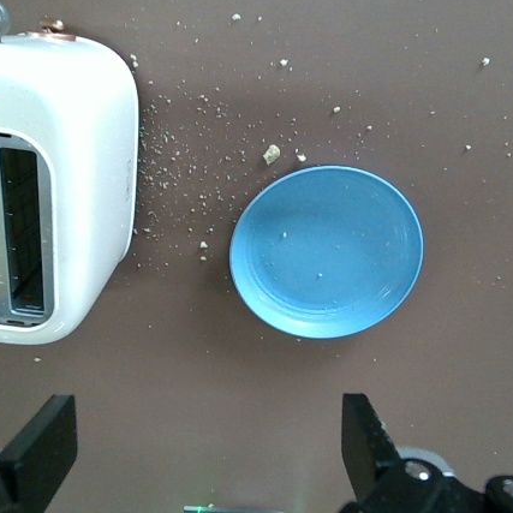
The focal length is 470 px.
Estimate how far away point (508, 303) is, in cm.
52.4
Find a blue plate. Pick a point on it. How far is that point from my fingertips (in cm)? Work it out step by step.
Where the fingertips would meet: at (210, 405), depth ≈ 16.4 cm
Blue plate: at (324, 252), depth ≈ 49.7 cm
Forward = object depth - fingertip depth = 49.7 - 16.4 = 33.3 cm
Right of the fingertips ≈ 10.1 cm
Down from the fingertips ≈ -3.8 cm
Straight-line distance = √(forward² + right² + down²) = √(33.3² + 10.1² + (-3.8)²) = 35.0 cm
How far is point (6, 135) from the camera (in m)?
0.298
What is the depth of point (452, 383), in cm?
57.1
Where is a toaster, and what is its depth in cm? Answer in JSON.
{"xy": [91, 141], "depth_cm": 32.0}
